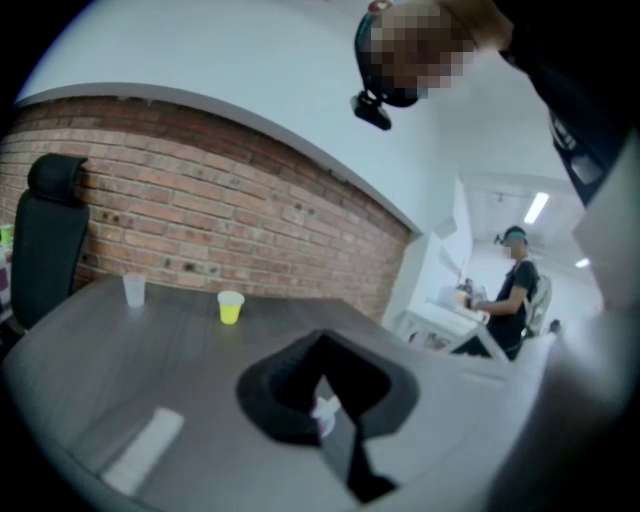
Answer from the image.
What's the camera's distance to point column 296, row 222? Answer in centimeters.

Roughly 65.0 centimetres.

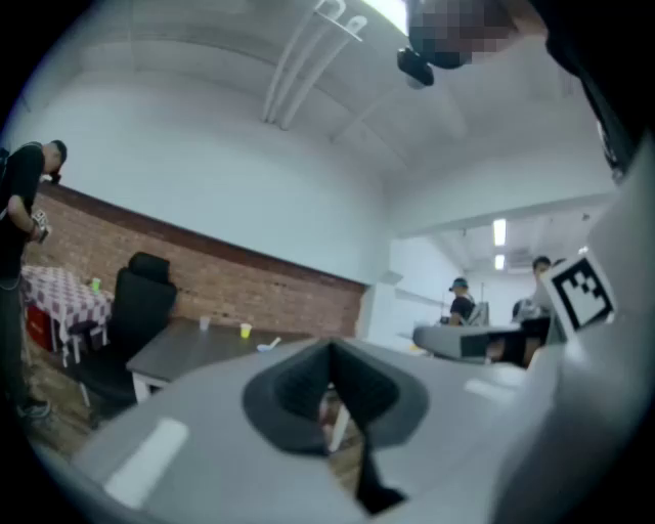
What's the camera's distance to the cup at column 246, row 332? Answer in centimeters.

Roughly 96.7 centimetres.

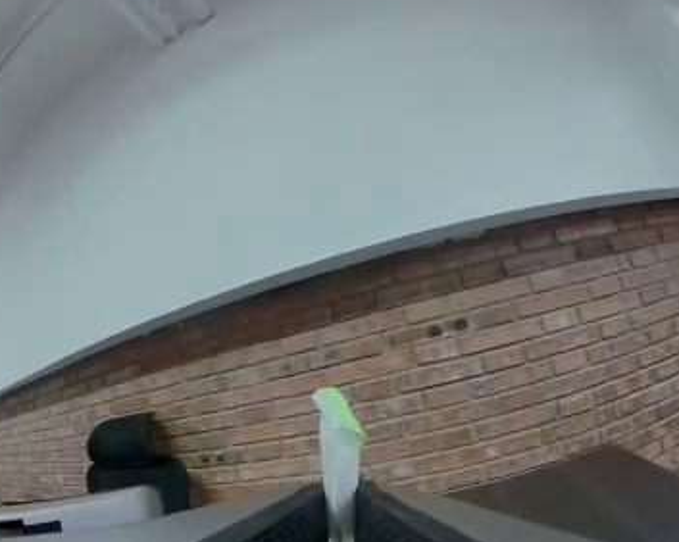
What's the camera's distance to point column 172, row 193? Answer in centimeters.

Roughly 83.3 centimetres.

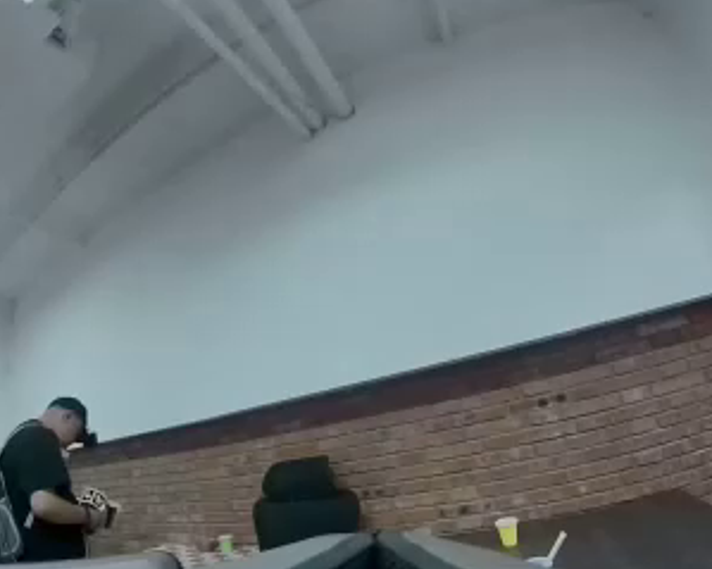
What's the camera's distance to the cup at column 508, row 532? Answer in centimeters.

Roughly 87.7 centimetres.

